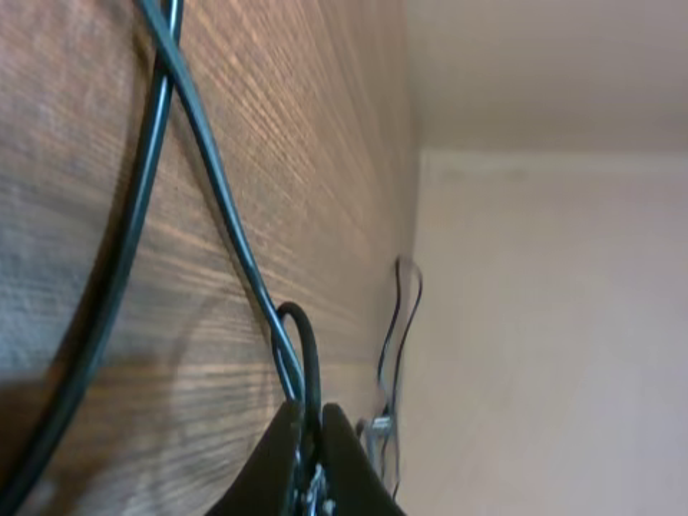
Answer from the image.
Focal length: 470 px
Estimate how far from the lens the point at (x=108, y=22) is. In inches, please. 2.7
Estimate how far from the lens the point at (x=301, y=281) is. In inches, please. 6.6
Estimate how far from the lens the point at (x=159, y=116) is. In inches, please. 3.1
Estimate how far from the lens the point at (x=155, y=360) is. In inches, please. 3.4
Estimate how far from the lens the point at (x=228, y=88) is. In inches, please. 4.2
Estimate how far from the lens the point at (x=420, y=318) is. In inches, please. 22.9
